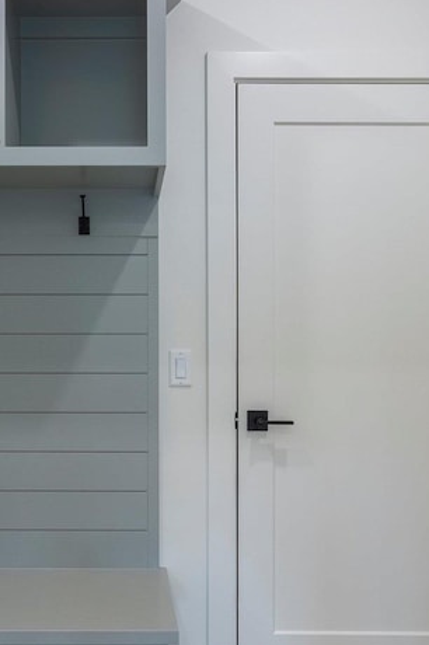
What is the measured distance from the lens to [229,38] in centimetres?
275

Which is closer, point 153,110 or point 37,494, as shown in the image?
point 153,110

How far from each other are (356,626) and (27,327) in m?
1.54

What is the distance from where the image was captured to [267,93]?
2.75 meters

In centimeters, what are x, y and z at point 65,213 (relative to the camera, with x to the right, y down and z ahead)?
(-51, -37, 266)

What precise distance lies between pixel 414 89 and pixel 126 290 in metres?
1.20

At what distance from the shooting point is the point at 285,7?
9.10 ft

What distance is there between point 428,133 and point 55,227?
1.32 metres

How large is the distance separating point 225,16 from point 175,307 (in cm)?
101

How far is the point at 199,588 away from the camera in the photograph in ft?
8.83

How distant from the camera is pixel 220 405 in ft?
8.91

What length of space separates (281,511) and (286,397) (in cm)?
39

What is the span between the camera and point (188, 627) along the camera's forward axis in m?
2.68

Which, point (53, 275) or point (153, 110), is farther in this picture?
point (53, 275)

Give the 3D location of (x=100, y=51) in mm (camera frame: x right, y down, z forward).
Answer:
(-391, -919, 2683)

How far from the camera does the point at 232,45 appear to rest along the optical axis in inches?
108

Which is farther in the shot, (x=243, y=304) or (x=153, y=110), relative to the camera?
(x=243, y=304)

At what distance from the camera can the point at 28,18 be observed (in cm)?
264

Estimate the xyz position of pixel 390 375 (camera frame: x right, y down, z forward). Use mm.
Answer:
(601, 184, 2798)

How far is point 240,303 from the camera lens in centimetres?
274

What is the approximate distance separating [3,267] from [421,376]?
1.49 meters
